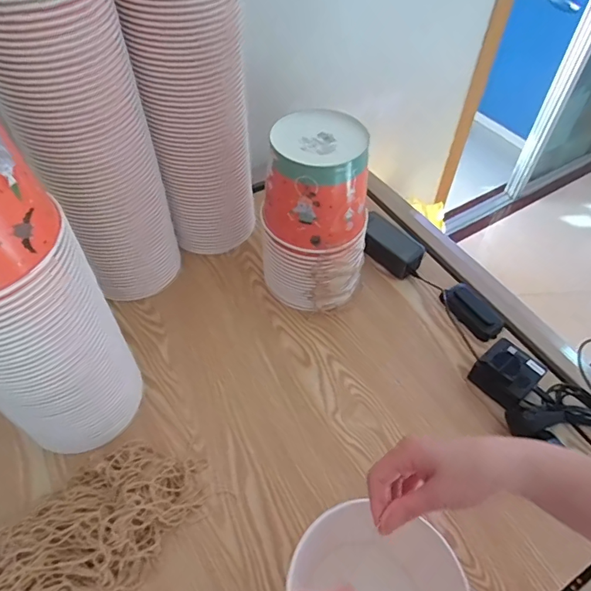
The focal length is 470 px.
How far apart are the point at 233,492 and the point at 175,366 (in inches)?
8.27

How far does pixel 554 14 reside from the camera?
6.361ft

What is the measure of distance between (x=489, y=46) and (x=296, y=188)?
1.103 m

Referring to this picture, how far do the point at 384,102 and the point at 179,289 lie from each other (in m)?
1.167

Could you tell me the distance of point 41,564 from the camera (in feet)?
1.640

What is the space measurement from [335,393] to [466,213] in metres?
1.703

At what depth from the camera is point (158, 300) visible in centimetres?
79.2

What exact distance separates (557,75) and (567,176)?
45.0 centimetres

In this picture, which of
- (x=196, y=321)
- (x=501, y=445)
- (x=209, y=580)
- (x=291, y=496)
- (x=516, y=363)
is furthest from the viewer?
(x=196, y=321)

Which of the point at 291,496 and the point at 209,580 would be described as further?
the point at 291,496

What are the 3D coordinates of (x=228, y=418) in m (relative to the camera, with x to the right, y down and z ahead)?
(-0.095, 0.174, 0.661)

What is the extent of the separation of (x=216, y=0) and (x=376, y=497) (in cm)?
56.6

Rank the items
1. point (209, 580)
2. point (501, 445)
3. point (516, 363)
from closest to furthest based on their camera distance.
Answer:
point (501, 445), point (209, 580), point (516, 363)

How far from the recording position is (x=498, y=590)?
53.9 cm

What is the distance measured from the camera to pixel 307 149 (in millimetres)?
606

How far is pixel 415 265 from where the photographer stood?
32.02 inches

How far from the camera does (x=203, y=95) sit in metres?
0.660

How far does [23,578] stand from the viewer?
0.486 meters

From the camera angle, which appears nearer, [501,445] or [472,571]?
[501,445]

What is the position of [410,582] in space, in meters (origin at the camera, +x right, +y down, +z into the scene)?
(0.134, 0.335, 0.547)

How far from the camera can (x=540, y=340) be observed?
2.483 ft

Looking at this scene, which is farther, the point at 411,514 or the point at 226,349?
the point at 226,349

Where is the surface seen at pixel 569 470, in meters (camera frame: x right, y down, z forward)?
(0.200, 0.128, 0.343)
